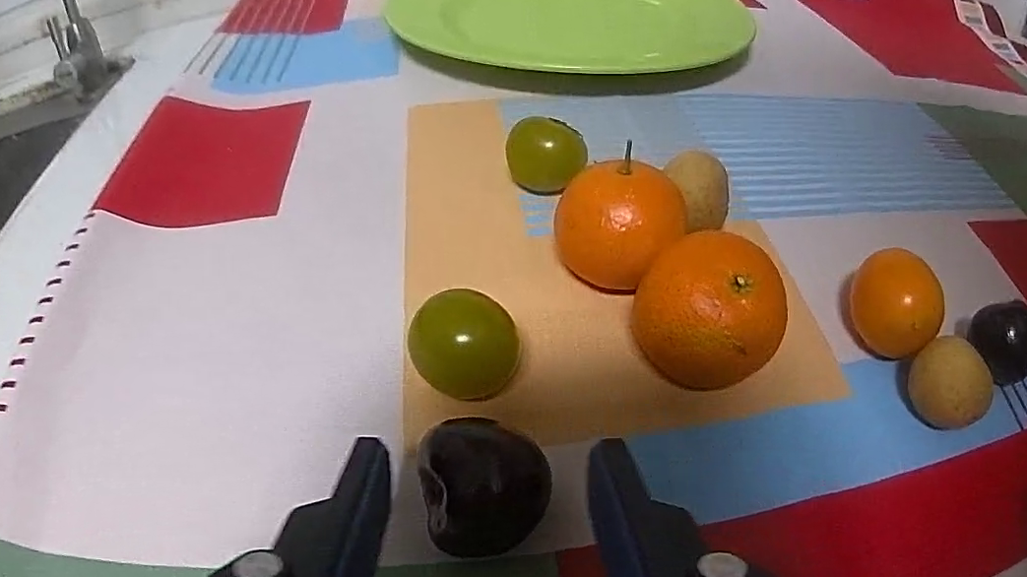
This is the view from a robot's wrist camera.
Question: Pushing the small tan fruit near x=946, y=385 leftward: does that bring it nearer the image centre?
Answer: Yes

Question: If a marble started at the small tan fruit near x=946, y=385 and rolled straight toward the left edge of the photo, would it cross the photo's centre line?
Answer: Yes

